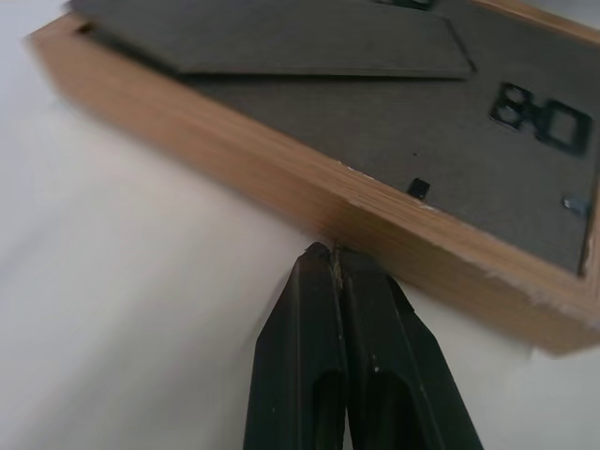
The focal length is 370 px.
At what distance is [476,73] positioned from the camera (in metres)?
0.124

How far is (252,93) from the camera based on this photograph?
100 mm

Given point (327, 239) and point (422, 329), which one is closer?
point (422, 329)

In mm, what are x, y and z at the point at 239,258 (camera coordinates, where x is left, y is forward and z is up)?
(17, 102, -9)

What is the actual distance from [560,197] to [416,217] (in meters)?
0.047

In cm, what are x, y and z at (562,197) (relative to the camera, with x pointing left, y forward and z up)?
(-7.0, 9.8, 0.8)

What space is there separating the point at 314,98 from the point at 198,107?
3.2cm

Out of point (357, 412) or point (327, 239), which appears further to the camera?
point (327, 239)

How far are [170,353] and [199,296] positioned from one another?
0.016 m

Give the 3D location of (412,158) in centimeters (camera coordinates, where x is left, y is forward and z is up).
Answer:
(-3.0, 9.9, 1.8)

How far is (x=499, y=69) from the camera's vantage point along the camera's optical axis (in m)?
0.127

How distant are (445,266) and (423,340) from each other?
0.083 ft

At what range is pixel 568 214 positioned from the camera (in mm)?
95

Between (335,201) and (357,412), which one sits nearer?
(357,412)

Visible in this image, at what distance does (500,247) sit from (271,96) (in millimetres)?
68

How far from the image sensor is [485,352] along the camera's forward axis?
0.098m

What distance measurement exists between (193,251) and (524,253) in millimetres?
82

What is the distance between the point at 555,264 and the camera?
8.4 centimetres

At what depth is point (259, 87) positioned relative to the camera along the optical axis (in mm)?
101

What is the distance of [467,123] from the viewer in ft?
0.360

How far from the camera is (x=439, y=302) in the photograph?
9.6 cm
